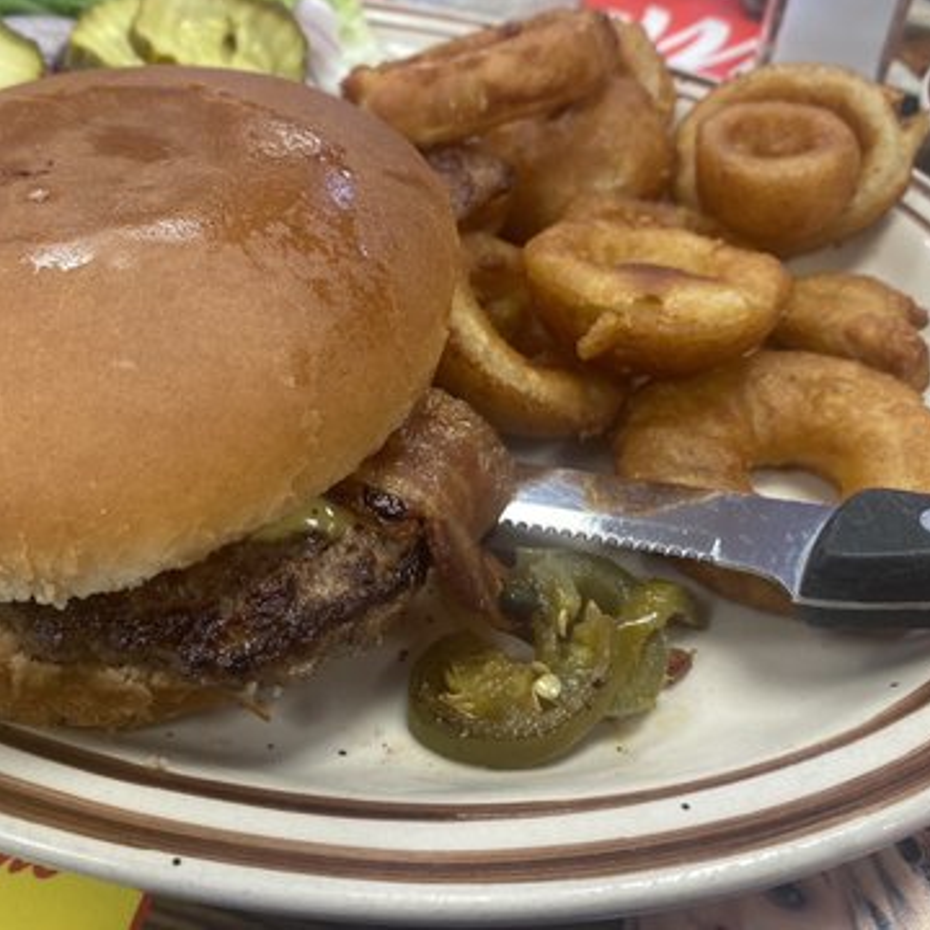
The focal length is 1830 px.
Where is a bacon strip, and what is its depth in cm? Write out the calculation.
Position in the image: (450, 492)
Opposite edges: (424, 399), (486, 618)
Apparent size = sqrt((486 - 424)^2 + (618 - 399)^2) = 228 px
True size ≈ 3.6 cm
Depth = focal length * true size / apparent size = 1830 * 3.6 / 228 = 28.9 cm
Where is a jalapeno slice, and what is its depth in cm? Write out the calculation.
Position in the image: (559, 667)
Opposite edges: (419, 740), (680, 587)
Apparent size = sqrt((680 - 419)^2 + (740 - 587)^2) = 303 px
True size ≈ 4.8 cm
Depth = focal length * true size / apparent size = 1830 * 4.8 / 303 = 29.0 cm
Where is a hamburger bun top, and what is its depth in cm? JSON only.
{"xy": [65, 331], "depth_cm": 26.4}
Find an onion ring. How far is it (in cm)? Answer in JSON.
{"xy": [786, 435], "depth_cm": 33.5}
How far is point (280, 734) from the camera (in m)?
0.292
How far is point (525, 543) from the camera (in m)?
0.312
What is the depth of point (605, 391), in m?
0.339
